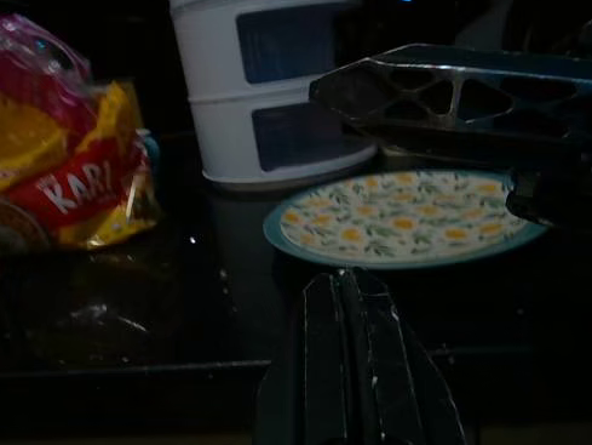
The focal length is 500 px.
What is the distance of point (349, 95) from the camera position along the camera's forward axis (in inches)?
5.42

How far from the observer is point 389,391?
69 millimetres

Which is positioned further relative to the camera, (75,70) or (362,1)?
(362,1)

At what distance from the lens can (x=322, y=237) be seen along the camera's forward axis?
37.5cm

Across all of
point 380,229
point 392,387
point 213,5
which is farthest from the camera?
point 213,5

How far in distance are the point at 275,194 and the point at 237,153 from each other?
6.9cm

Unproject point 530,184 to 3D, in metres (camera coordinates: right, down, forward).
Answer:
(0.072, -0.012, 0.148)

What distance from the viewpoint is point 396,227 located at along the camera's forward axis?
37.3 centimetres

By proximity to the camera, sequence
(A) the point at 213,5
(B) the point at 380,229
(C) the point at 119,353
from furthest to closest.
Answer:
(A) the point at 213,5
(B) the point at 380,229
(C) the point at 119,353

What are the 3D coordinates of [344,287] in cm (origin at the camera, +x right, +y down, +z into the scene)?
(0.9, 1.3, 9.5)

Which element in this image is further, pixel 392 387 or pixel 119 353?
pixel 119 353

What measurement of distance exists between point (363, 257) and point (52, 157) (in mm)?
290

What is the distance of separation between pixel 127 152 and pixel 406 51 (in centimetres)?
38.4

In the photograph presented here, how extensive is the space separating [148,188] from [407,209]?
24.8cm

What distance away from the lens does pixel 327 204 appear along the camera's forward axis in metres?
0.442

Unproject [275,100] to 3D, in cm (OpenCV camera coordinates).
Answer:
(-2.2, -13.4, 53.7)

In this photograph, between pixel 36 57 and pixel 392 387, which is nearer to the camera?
pixel 392 387

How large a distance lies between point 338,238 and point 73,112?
267 millimetres

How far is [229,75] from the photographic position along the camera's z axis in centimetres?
53.7

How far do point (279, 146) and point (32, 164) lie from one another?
0.271 metres

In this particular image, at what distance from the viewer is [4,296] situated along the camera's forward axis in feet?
1.246

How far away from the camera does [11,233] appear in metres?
0.435

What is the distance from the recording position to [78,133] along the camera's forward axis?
44.7cm
